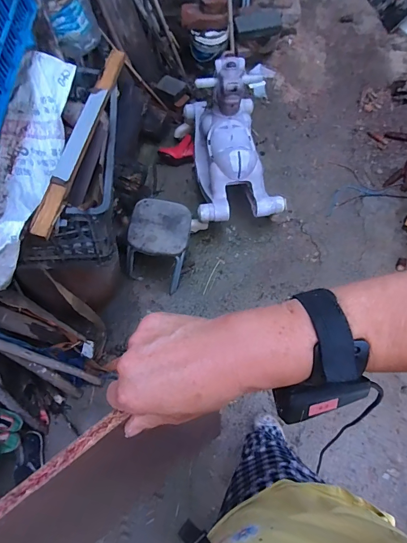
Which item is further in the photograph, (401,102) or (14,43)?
(401,102)

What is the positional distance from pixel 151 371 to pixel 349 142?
1.900 m

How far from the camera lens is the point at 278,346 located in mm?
229

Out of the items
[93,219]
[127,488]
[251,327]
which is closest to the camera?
[251,327]

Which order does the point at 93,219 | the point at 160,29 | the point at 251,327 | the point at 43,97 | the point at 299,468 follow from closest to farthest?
the point at 251,327 → the point at 299,468 → the point at 93,219 → the point at 43,97 → the point at 160,29

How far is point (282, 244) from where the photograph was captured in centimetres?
159.1

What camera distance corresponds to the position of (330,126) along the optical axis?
1.874m

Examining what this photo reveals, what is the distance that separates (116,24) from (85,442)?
181.0 centimetres

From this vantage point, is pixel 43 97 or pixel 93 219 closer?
pixel 93 219

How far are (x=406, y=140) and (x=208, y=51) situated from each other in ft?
3.616

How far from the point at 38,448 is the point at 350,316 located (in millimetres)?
1230

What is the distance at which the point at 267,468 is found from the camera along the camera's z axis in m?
0.571

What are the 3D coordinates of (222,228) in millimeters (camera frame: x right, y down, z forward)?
(85, -189, 1622)

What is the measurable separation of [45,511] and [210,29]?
7.108 ft

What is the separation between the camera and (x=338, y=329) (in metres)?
0.225

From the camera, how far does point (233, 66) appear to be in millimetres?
1383

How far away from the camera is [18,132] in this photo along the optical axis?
2.672 feet

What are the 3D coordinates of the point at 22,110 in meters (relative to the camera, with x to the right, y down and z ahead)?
(-0.419, -0.367, 0.838)

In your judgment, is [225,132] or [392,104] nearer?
[225,132]

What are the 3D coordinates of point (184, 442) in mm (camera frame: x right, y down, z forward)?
(-68, 607, 1204)

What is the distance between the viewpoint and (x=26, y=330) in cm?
110.9

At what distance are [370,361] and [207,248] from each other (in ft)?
4.443

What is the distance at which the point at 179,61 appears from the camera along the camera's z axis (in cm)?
188.9
